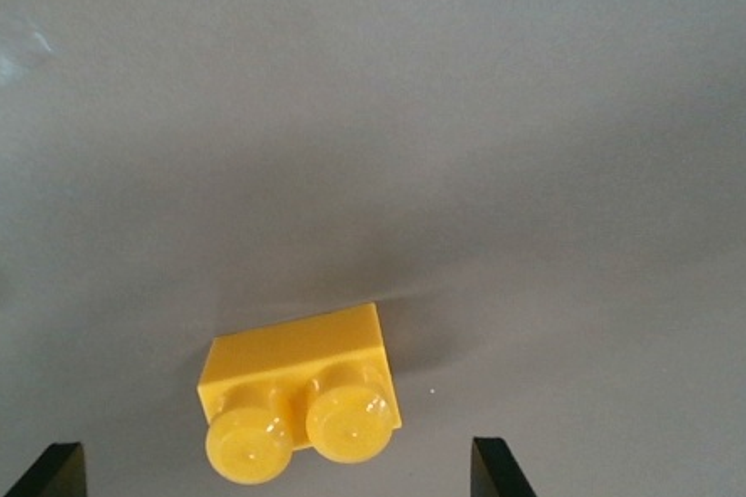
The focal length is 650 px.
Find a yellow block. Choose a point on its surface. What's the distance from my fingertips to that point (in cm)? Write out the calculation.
Where the fingertips would meet: pixel (281, 453), depth ~ 16.4 cm
Yellow block: pixel (304, 383), depth ~ 21.2 cm
Ahead = object depth - fingertip depth = 21.2 - 16.4 = 4.8 cm
Right of the fingertips ~ 0.4 cm
Down from the fingertips ~ -0.5 cm
Distance = sqrt(ahead**2 + right**2 + down**2) = sqrt(4.8**2 + 0.4**2 + (-0.5)**2) = 4.8 cm
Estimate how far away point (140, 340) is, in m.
0.245
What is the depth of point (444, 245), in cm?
23.8
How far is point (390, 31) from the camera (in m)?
0.220
